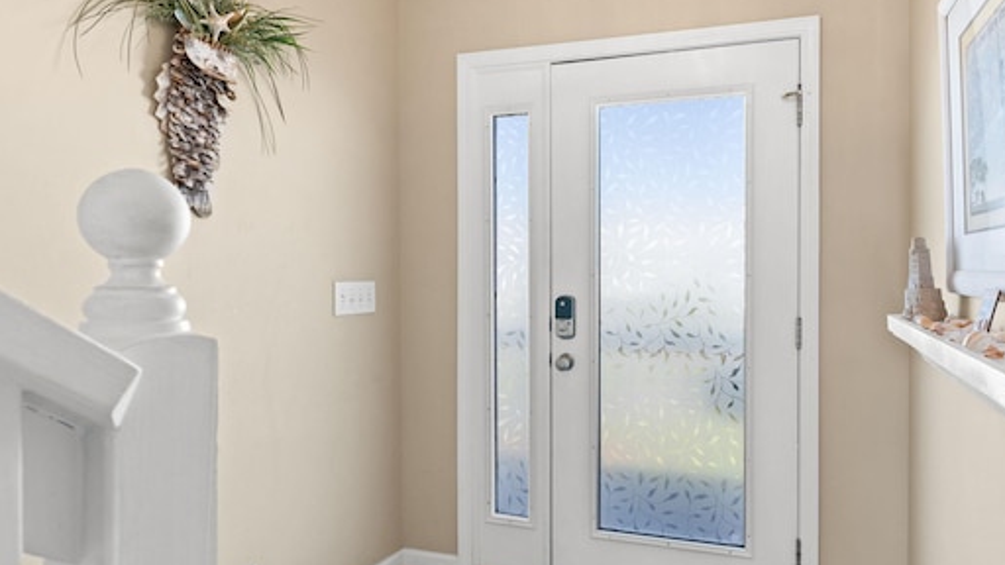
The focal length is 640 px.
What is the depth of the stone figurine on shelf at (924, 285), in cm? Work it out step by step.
Edge pixels: (916, 236), (916, 321)
Real size ≈ 19.4 cm
Size in the image = 321 − 236 = 85 px
Distance = focal length × real size / size in the image = 640 × 19.4 / 85 = 146.1 cm
